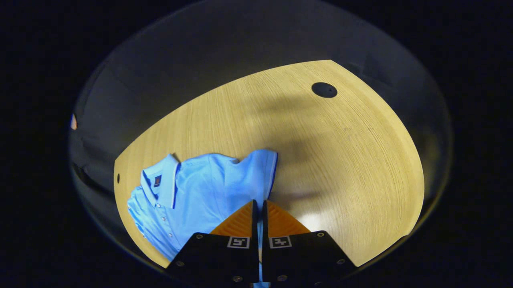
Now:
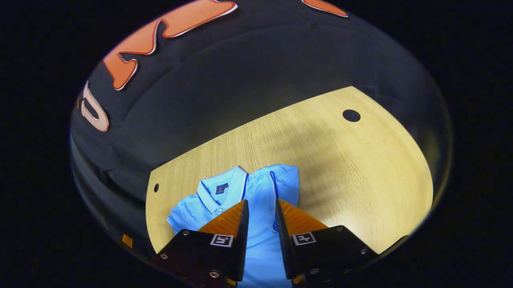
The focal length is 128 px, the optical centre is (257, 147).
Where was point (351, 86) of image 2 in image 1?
[329, 60]
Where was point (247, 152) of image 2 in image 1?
[183, 135]
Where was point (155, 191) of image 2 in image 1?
[118, 182]
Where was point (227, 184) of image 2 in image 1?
[161, 175]
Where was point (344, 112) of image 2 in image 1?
[315, 84]
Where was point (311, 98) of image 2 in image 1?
[272, 68]
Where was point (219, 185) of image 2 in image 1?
[157, 176]
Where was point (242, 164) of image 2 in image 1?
[177, 150]
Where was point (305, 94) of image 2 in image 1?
[263, 61]
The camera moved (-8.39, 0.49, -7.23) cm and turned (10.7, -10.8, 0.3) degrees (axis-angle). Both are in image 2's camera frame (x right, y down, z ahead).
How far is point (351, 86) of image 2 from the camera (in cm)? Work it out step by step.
In image 1: (329, 60)
Lens distortion: too large to triangulate
Estimated depth ≈ 31.9 cm
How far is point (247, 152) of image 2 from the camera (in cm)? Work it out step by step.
In image 1: (183, 135)
Lens distortion: too large to triangulate
Estimated depth ≈ 33.8 cm
